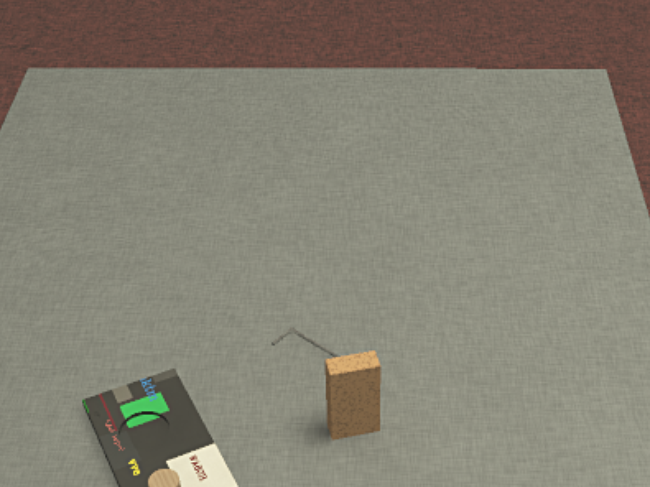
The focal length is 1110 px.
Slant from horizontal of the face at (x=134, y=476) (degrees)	0
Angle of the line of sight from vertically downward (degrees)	51
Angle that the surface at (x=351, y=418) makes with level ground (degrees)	90
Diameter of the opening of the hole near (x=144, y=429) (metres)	0.04
